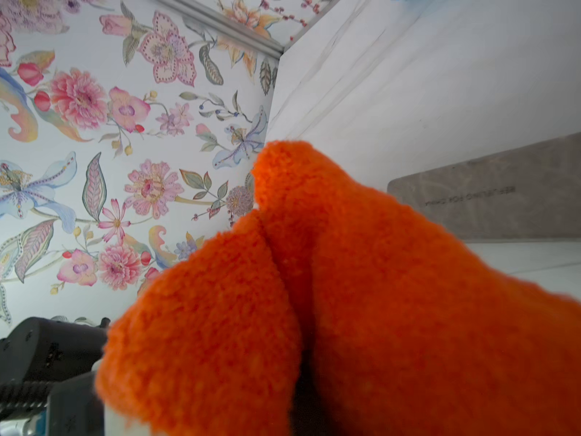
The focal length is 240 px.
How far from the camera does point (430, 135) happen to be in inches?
11.67

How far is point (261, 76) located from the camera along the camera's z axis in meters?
0.76

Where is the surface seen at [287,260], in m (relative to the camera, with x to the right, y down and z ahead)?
(-0.001, 0.011, 0.070)

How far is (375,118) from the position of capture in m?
0.37

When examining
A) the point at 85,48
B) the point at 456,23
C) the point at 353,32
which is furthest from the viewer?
the point at 85,48

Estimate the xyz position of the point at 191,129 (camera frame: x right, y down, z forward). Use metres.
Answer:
(-0.291, -0.242, 0.678)

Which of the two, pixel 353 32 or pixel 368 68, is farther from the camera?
pixel 353 32

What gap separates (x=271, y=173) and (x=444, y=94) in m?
0.30

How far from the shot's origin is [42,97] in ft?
1.65

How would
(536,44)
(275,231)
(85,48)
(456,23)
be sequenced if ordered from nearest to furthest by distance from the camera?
(275,231), (536,44), (456,23), (85,48)

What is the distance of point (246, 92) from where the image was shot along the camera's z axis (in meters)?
0.74

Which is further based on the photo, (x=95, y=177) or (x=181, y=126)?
(x=181, y=126)

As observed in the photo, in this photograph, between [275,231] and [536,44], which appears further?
[536,44]

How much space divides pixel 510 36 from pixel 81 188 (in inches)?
31.83

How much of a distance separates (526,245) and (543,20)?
0.588 feet

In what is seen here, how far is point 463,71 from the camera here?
0.27 metres

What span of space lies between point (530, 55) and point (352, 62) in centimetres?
25.5

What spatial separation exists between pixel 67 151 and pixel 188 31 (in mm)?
434

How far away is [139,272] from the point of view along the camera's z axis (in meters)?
0.66

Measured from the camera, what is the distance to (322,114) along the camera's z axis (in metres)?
0.48

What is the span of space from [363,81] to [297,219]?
405 millimetres

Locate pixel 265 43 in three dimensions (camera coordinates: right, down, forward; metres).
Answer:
(-0.076, -0.492, 0.713)

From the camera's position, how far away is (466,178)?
0.753 ft
